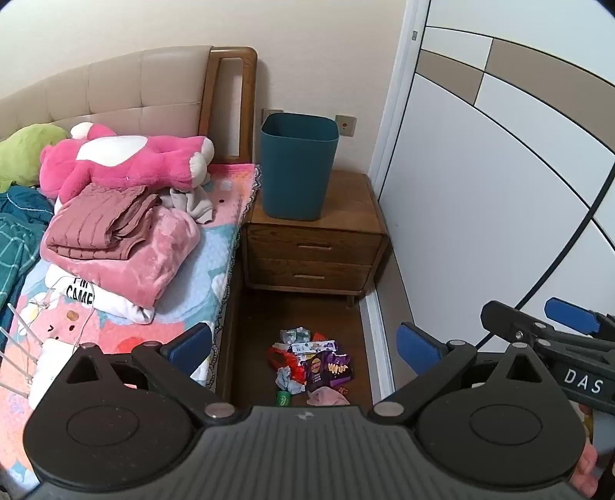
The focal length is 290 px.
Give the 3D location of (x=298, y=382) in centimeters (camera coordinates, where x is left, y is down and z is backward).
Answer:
(2.8, 47.9, -101.2)

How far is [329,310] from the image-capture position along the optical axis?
4.304ft

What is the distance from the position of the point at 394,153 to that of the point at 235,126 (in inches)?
26.38

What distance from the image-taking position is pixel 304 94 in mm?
1024

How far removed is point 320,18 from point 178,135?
0.71m

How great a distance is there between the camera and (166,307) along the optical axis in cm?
65.8

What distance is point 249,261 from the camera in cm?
108.7

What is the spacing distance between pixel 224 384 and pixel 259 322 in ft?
1.56

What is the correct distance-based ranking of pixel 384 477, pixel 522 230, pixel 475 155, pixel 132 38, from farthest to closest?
pixel 132 38 > pixel 475 155 > pixel 522 230 > pixel 384 477

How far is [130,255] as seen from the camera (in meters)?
0.60

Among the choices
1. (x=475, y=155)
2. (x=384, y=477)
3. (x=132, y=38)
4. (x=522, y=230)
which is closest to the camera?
(x=384, y=477)

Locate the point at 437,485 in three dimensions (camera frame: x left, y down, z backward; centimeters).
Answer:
(-2.4, 4.1, -3.5)

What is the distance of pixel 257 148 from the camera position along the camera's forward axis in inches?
46.81

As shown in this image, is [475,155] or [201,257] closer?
[475,155]

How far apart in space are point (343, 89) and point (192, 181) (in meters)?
0.70

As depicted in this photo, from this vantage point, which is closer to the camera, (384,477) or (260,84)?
(384,477)

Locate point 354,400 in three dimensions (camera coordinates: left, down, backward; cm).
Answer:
(-19.5, 57.7, -103.0)

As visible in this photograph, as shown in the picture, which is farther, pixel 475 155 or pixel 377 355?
pixel 377 355

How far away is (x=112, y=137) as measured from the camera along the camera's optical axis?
2.707 ft

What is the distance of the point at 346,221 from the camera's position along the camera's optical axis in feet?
3.29

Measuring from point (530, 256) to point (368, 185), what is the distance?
2.841 ft

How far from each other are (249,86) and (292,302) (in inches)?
36.90

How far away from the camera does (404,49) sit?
32.95 inches
